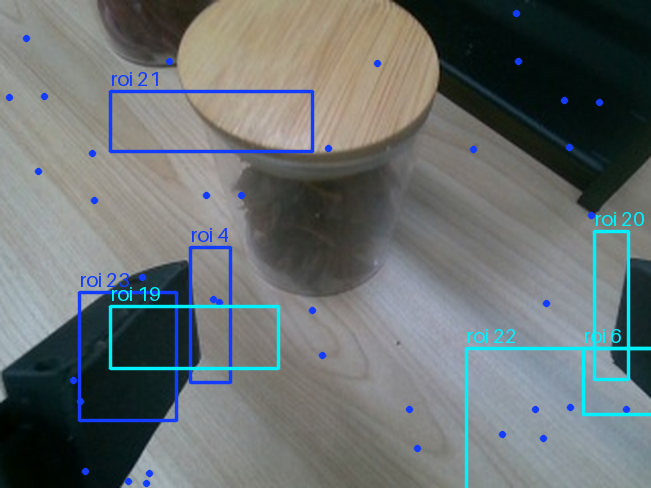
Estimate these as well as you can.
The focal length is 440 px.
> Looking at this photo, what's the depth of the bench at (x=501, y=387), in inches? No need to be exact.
Approx. 6 in
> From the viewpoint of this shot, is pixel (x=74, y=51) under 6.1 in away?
No
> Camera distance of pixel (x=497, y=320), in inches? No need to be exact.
Approx. 7 in
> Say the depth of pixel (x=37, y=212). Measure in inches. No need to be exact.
Approx. 8 in
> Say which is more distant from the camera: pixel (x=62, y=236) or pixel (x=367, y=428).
Pixel (x=62, y=236)
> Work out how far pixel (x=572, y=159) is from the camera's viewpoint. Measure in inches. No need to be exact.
Approx. 8 in
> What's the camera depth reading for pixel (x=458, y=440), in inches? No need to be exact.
Approx. 6 in
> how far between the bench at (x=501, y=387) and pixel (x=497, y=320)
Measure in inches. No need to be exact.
Approx. 1 in
